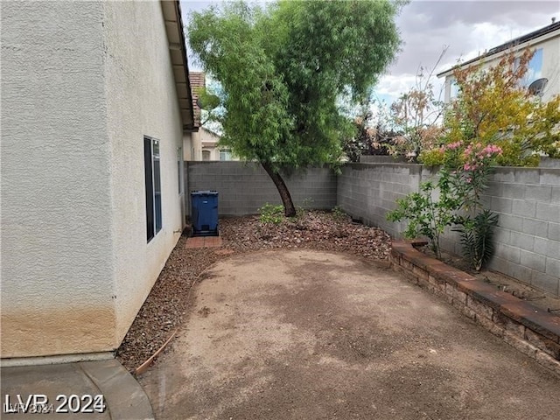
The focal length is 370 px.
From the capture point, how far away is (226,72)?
8141 millimetres

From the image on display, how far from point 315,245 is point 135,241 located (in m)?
4.61

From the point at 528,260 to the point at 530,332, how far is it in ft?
4.33

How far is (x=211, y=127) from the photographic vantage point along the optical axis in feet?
34.6

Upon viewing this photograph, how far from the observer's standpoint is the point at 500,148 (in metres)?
5.03

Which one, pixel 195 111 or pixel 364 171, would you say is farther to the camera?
pixel 195 111

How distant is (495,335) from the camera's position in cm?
367

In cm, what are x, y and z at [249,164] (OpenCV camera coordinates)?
(-92, -137, 1109)

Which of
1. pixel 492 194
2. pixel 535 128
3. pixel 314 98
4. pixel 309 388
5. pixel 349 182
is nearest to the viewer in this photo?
pixel 309 388

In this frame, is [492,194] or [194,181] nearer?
[492,194]

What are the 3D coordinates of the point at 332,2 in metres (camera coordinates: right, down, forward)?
(1.19, -4.67, 8.21)

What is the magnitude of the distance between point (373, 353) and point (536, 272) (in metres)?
2.28

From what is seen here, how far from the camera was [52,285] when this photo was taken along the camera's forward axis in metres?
3.11

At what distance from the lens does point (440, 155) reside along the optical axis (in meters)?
6.14

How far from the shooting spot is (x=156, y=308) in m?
4.47

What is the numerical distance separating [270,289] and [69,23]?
3.81m

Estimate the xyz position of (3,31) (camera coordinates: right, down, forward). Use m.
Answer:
(-2.20, -1.42, 2.91)

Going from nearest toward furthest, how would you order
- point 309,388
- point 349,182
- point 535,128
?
1. point 309,388
2. point 535,128
3. point 349,182

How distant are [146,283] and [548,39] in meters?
15.9

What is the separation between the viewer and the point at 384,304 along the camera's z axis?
4590 mm

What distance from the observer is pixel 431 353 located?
11.1 ft

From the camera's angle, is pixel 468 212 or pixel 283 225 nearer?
pixel 468 212

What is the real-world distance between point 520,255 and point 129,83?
4908 mm
